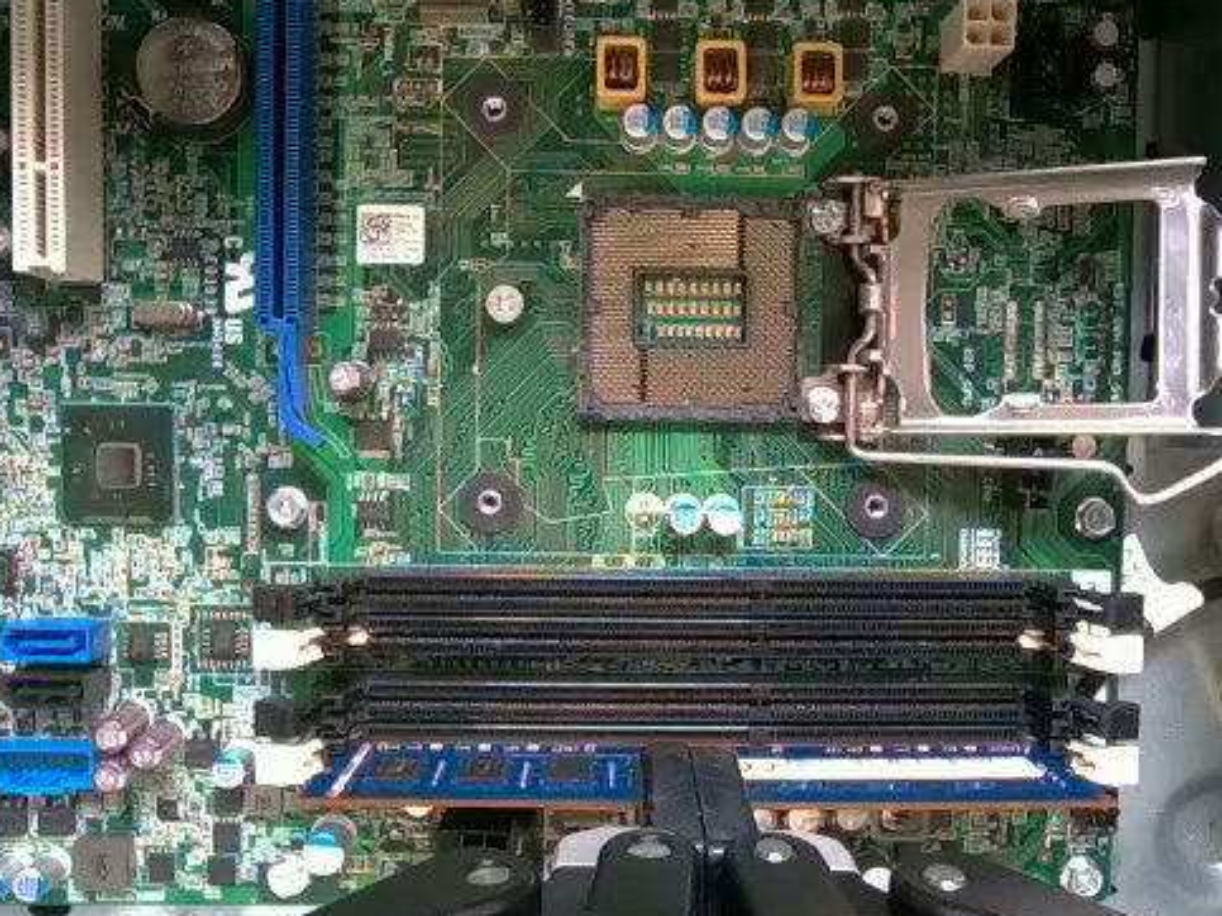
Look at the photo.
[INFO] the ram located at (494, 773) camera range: 7.0 in
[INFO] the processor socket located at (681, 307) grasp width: 1.6 in
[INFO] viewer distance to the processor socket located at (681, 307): 7.6 in
